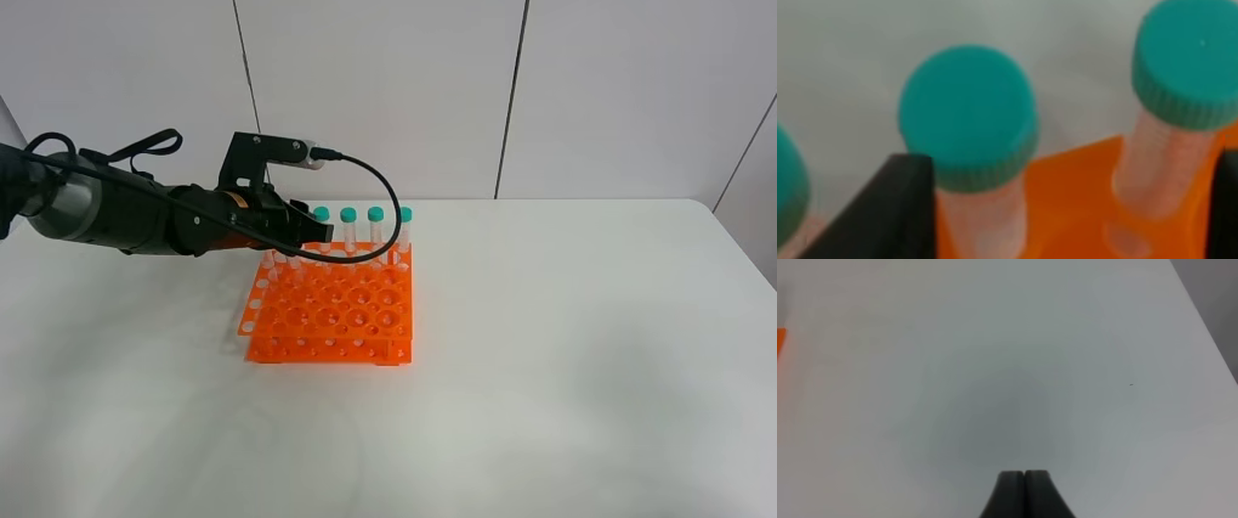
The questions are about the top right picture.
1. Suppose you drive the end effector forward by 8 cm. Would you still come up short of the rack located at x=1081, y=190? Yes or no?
no
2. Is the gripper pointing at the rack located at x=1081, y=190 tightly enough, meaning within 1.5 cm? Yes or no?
no
